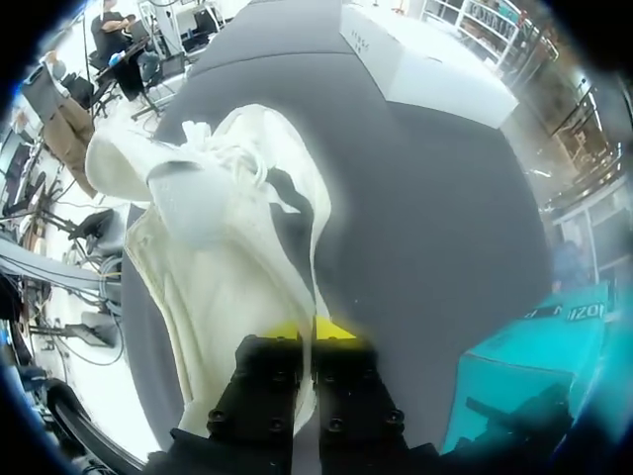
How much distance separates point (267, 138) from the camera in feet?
0.590

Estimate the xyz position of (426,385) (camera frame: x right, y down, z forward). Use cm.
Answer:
(12.5, 15.5, 15.7)

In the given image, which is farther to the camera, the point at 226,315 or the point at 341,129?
the point at 341,129

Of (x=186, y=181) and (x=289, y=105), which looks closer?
(x=186, y=181)

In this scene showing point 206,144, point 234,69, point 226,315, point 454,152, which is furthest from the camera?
point 234,69

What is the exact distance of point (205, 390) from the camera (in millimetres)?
134

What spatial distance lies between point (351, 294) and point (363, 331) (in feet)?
0.121

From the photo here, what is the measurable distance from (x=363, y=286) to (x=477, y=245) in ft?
0.528

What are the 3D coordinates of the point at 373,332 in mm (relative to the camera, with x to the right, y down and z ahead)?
(59, 86, 175)

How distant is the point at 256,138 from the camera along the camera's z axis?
18.0cm

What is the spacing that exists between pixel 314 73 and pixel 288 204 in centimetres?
26.7

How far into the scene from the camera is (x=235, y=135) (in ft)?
0.598

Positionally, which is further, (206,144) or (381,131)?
(381,131)

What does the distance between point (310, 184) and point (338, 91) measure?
0.669 feet

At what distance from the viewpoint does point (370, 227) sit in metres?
0.202

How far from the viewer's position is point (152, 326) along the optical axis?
0.172 m

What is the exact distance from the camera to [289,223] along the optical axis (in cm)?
19.5

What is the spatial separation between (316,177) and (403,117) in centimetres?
19.8

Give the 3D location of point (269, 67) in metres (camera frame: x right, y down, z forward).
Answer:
(-0.075, -0.320, 0.285)

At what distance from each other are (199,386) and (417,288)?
23.0 centimetres

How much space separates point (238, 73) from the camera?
28.3 centimetres

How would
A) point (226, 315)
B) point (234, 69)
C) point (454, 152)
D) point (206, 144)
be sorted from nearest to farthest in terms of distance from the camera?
point (226, 315)
point (206, 144)
point (454, 152)
point (234, 69)

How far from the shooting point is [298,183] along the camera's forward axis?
0.591ft
